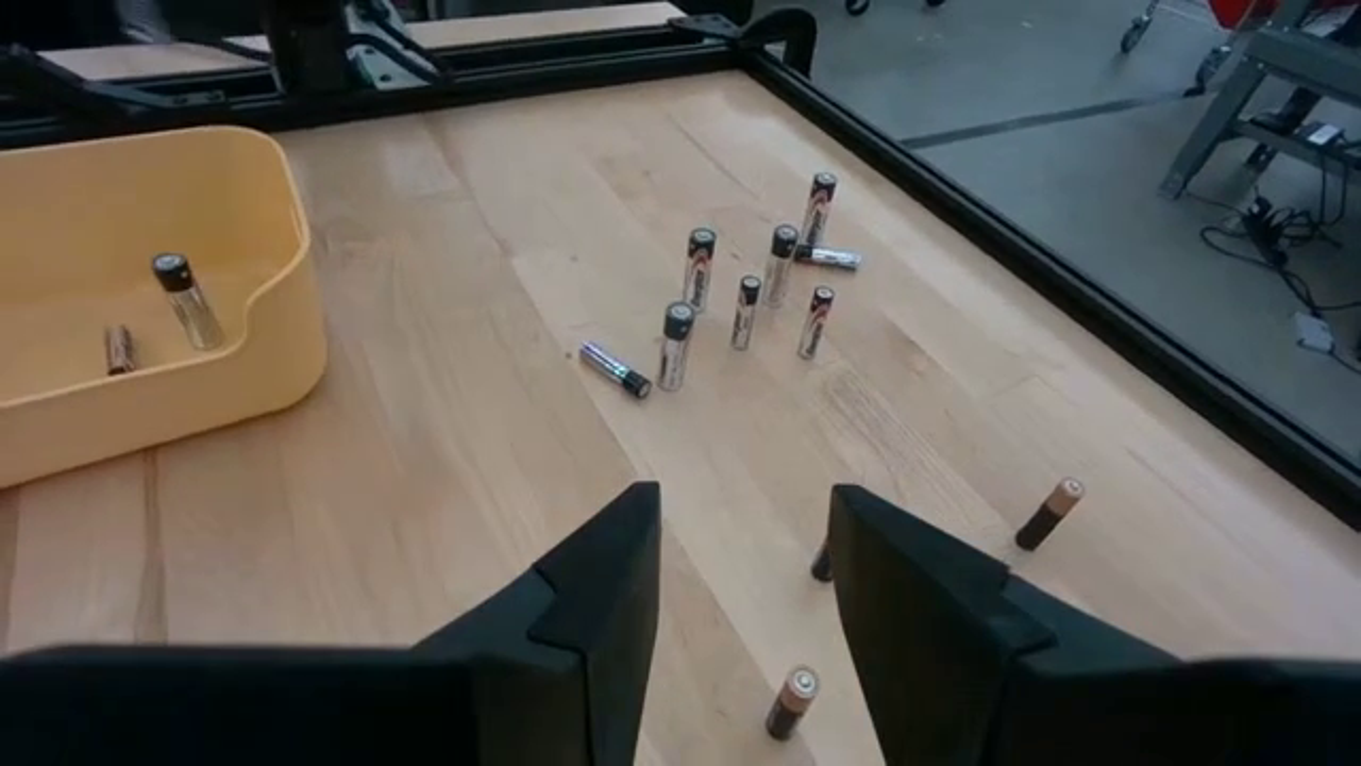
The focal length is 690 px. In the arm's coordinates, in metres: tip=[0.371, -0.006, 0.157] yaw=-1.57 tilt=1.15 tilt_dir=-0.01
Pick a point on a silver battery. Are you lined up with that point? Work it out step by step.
Silver battery: at (677, 326)
Where the gripper would land if lowered straight down: below the image
Error right in the image ~ -0.012 m
Error up in the image ~ 0.184 m
Image right, in the arm's axes = (cos(yaw), sin(yaw)) = (cos(-1.57), sin(-1.57)) = (0.001, -1.000)
Image up, in the arm's axes = (-sin(yaw), cos(yaw)) = (1.000, 0.001)
Move = error right * image right + error up * image up = -0.012 * (0.001, -1.000) + 0.184 * (1.000, 0.001) = (0.184, 0.012) m
Goal = tip + move = (0.371, -0.006) + (0.184, 0.012) = (0.555, 0.006) m
Length of the move = sqrt(0.184**2 + 0.012**2) = 0.184 m
Lined up (within 0.02 m)? 0.184 >= 0.02, so no
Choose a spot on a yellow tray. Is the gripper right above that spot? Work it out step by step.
Yellow tray: at (115, 201)
Where the gripper would land if lowered straight down: below the image
Error right in the image ~ -0.290 m
Error up in the image ~ 0.236 m
Image right, in the arm's axes = (cos(yaw), sin(yaw)) = (cos(-1.57), sin(-1.57)) = (0.001, -1.000)
Image up, in the arm's axes = (-sin(yaw), cos(yaw)) = (1.000, 0.001)
Move = error right * image right + error up * image up = -0.290 * (0.001, -1.000) + 0.236 * (1.000, 0.001) = (0.236, 0.290) m
Goal = tip + move = (0.371, -0.006) + (0.236, 0.290) = (0.607, 0.284) m
Length of the move = sqrt(0.236**2 + 0.290**2) = 0.374 m
Lined up (within 0.02 m)? 0.374 >= 0.02, so no
